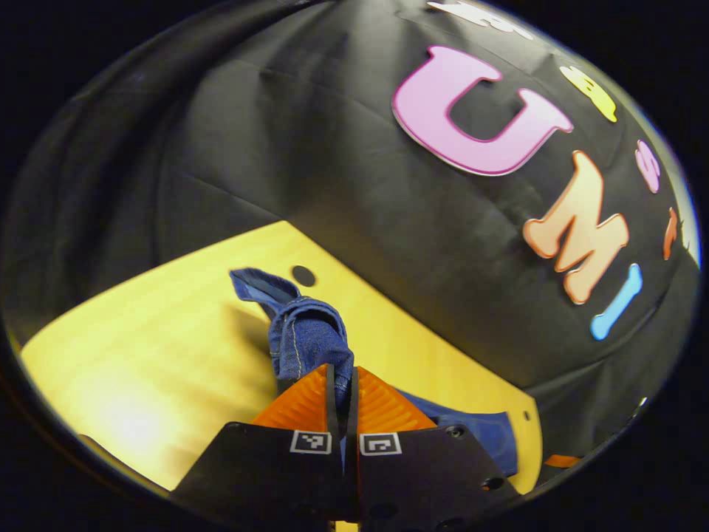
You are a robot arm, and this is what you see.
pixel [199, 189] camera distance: 48.9 centimeters.
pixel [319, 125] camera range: 38.6 centimeters.
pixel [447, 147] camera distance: 34.6 centimeters.
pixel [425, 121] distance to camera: 32.9 centimeters.
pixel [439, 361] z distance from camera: 42.3 centimeters.
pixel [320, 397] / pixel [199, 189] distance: 62.9 centimeters.
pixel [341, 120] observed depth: 37.0 centimeters.
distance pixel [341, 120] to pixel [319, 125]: 4.7 centimeters.
